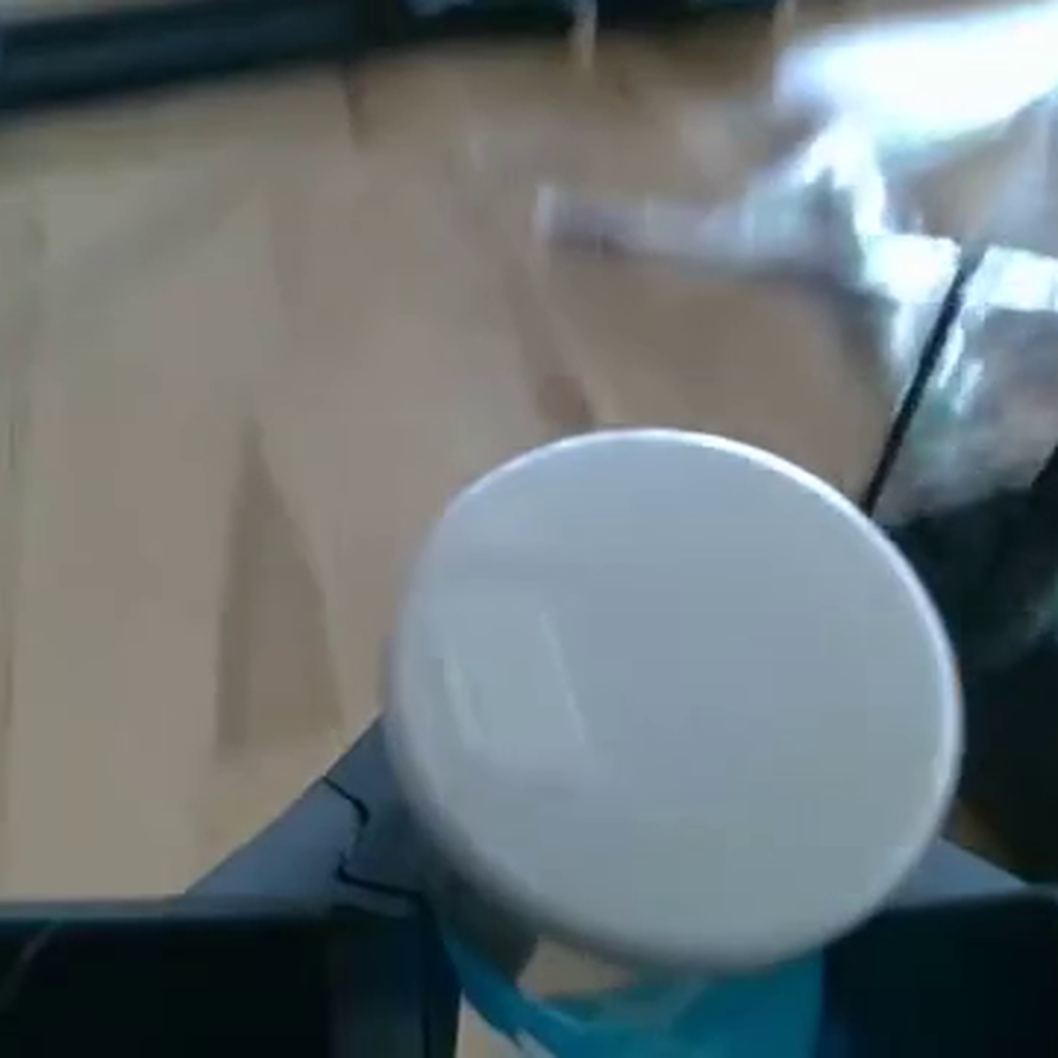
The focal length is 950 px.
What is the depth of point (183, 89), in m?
0.443
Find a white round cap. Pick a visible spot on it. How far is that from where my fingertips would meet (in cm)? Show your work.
Where the fingertips would meet: pixel (555, 689), depth ≈ 10.9 cm
White round cap: pixel (677, 700), depth ≈ 5.4 cm
Forward = object depth - fingertip depth = 5.4 - 10.9 = -5.5 cm
Right of the fingertips ≈ 0.2 cm
Down from the fingertips ≈ -0.9 cm
Straight-line distance = √(forward² + right² + down²) = √((-5.5)² + 0.2² + (-0.9)²) = 5.6 cm
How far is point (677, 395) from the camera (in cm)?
29.9
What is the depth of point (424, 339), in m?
0.322
